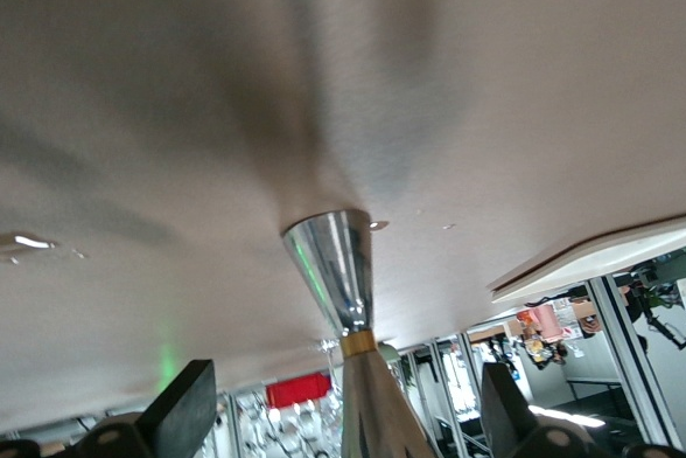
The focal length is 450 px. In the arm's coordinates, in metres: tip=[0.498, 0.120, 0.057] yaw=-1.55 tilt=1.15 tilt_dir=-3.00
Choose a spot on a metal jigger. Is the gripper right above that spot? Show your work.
Metal jigger: at (390, 457)
Where the gripper would land: (348, 389)
Offset right in the image ≈ 0.009 m
Offset up in the image ≈ 0.003 m
Image right, in the arm's axes = (cos(yaw), sin(yaw)) = (cos(-1.55), sin(-1.55)) = (0.021, -1.000)
Image up, in the arm's axes = (-sin(yaw), cos(yaw)) = (1.000, 0.021)
Move = offset right * image right + offset up * image up = 0.009 * (0.021, -1.000) + 0.003 * (1.000, 0.021) = (0.003, -0.009) m
Goal = tip + move = (0.498, 0.120) + (0.003, -0.009) = (0.501, 0.111) m
Length of the move = sqrt(0.003^2 + (-0.009)^2) = 0.009 m
Lined up (within 0.02 m)? 0.009 < 0.02, so yes
